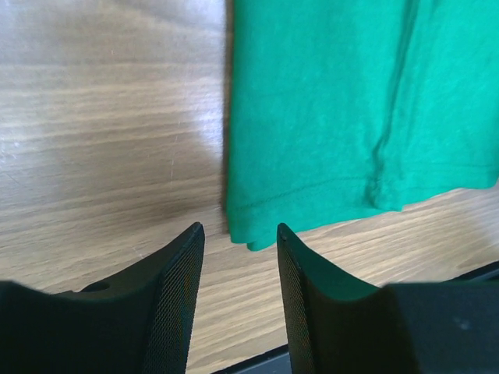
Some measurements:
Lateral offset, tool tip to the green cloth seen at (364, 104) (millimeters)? Right 69 mm.
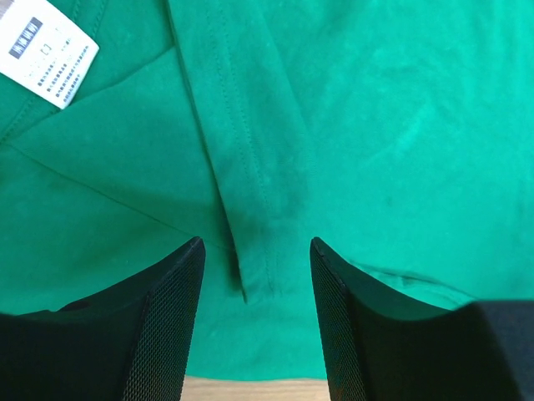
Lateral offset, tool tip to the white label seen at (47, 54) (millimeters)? Left 77 mm.
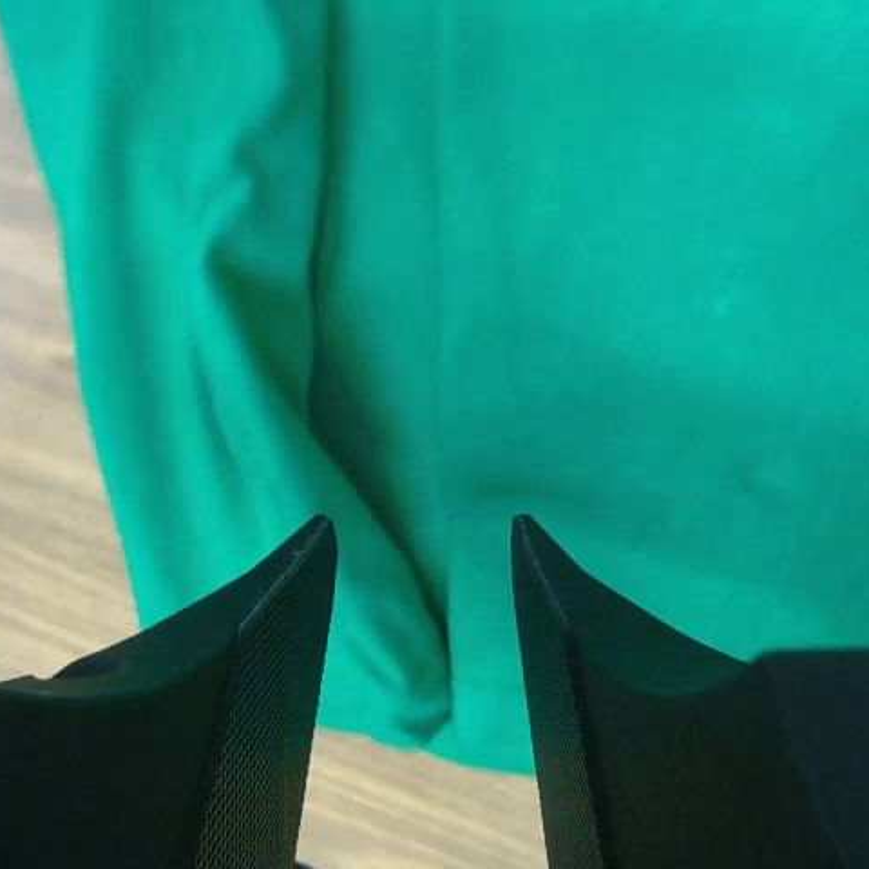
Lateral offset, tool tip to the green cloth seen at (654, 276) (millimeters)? Right 50 mm.
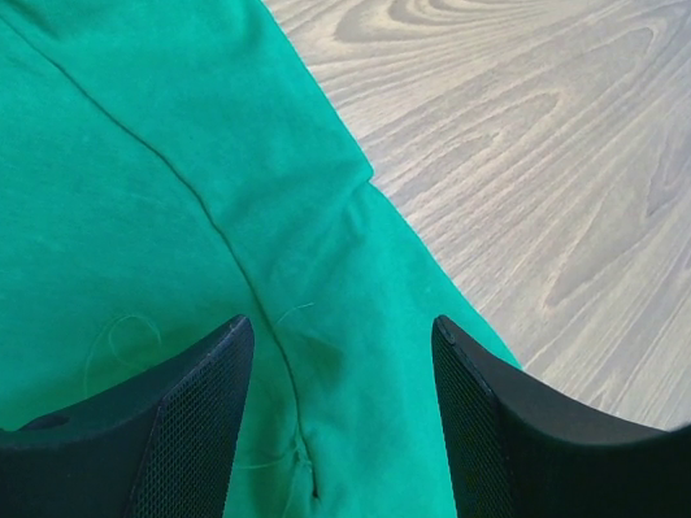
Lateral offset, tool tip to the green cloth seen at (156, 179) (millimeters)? Left 59 mm.
